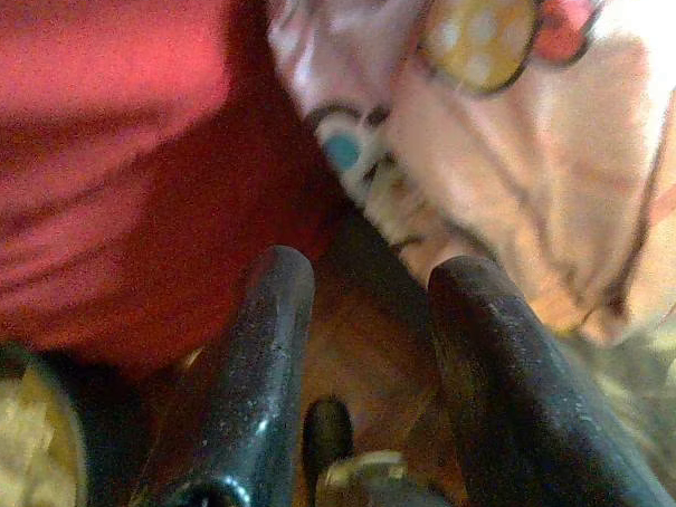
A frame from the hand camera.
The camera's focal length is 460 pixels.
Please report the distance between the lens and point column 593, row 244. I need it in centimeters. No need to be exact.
approximately 25 cm
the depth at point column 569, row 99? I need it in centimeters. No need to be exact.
approximately 22 cm
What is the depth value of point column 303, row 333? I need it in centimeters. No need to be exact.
approximately 8 cm
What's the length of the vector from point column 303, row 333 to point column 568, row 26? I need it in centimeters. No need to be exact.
approximately 22 cm
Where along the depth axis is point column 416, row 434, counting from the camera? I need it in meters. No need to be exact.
approximately 0.64 m
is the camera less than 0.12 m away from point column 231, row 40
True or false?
false
